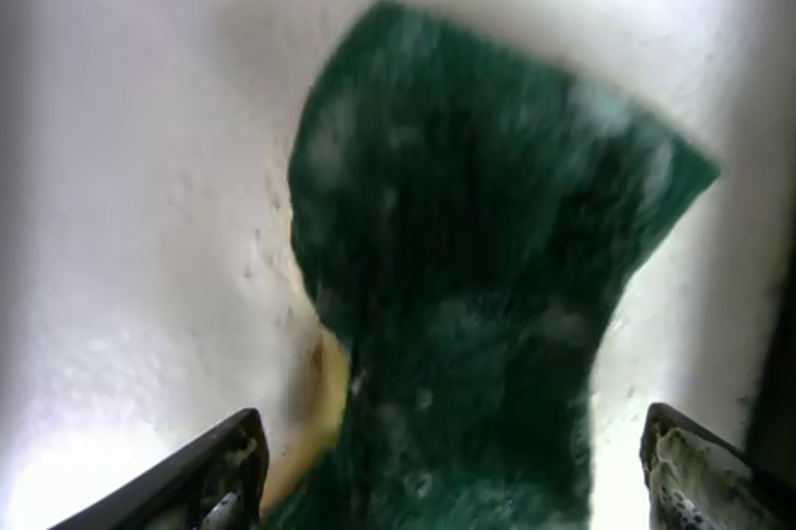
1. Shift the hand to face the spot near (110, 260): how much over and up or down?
6.8 centimetres to the left / 3.0 centimetres up.
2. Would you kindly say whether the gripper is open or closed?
The gripper is open.
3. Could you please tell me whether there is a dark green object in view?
Yes, there is.
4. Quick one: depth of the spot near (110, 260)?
9.6 centimetres.
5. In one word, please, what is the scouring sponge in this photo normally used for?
Cleaning
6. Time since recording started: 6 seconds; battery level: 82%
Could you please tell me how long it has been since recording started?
6 seconds
